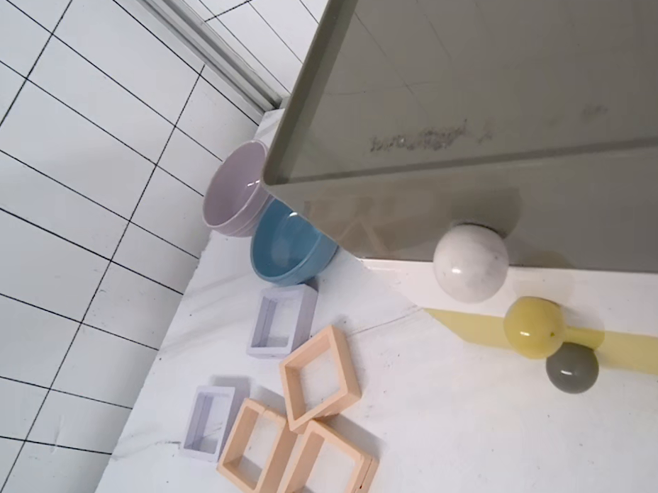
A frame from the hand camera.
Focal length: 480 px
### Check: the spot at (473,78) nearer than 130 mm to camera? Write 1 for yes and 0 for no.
0

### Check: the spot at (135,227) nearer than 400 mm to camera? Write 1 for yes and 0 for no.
0

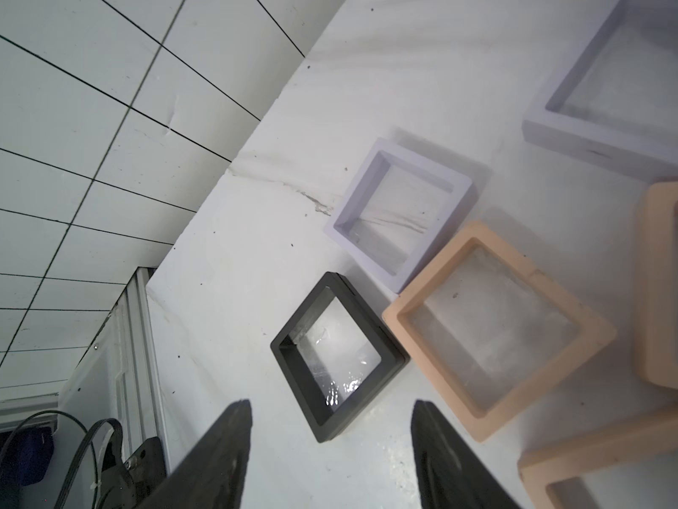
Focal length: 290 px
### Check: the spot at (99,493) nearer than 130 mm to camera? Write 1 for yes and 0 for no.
0

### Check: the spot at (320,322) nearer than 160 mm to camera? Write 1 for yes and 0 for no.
0

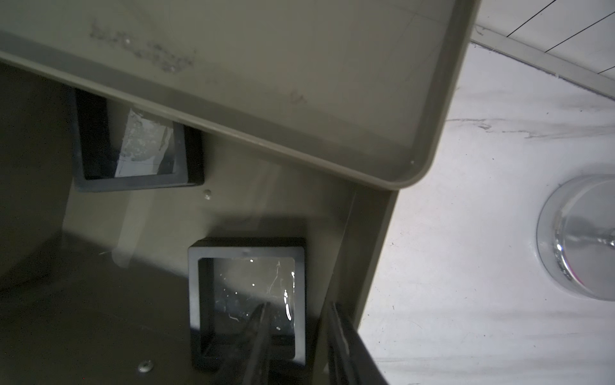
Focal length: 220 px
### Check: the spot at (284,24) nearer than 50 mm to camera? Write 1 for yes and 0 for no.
0

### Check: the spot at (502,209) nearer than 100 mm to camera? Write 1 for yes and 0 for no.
0

